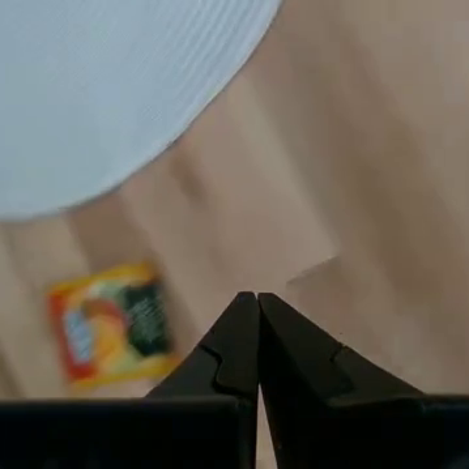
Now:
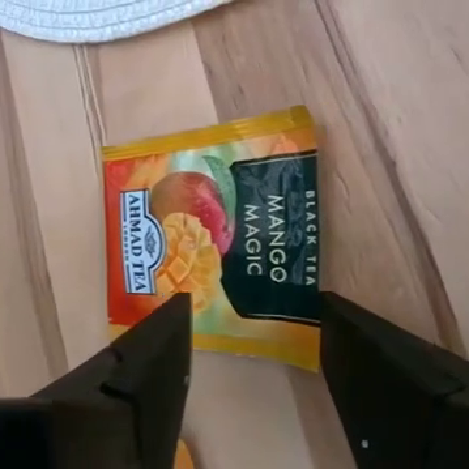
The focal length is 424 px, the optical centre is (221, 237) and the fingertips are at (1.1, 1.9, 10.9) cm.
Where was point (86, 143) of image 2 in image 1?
[14, 278]
